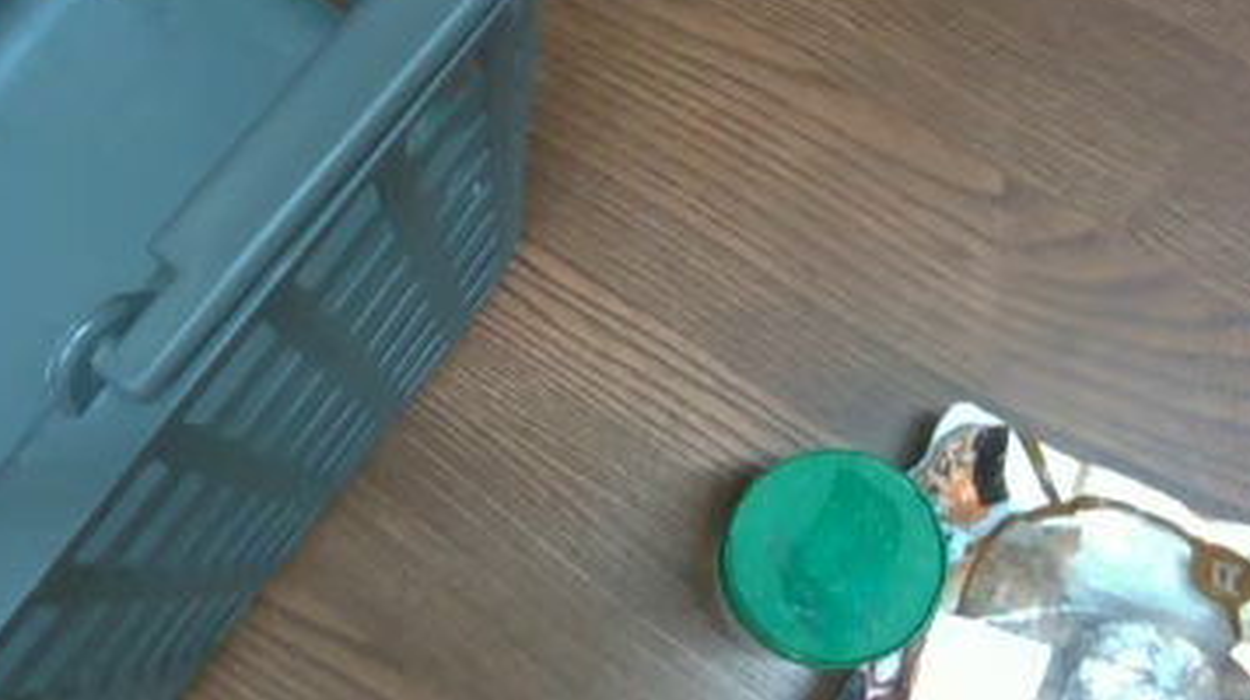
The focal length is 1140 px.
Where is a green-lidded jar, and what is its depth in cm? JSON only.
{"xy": [831, 561], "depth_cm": 34.4}
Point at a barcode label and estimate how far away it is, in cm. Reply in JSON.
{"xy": [978, 663], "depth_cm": 41.0}
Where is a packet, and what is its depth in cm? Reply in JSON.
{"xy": [1164, 649], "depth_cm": 40.6}
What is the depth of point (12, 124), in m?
0.445
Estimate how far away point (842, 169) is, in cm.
44.8
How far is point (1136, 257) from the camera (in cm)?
43.1
